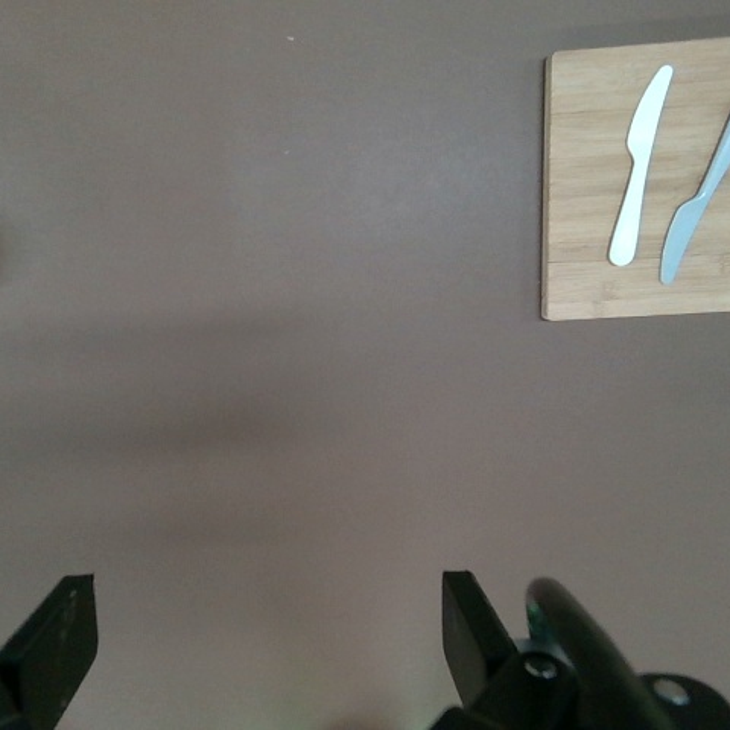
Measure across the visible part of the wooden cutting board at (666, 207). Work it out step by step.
True size: about 23.8 cm
Opposite edges: (666, 44), (666, 314)
Size in the image = 314 - 44 = 270 px
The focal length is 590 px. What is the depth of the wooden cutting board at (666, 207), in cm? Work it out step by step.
Distance = focal length * true size / size in the image = 590 * 23.8 / 270 = 52.0 cm
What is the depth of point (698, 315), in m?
0.57
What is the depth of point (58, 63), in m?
0.54
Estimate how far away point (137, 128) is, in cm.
54.8
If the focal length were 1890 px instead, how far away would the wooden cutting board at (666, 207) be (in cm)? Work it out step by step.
Distance = focal length * true size / size in the image = 1890 * 23.8 / 270 = 166.6 cm
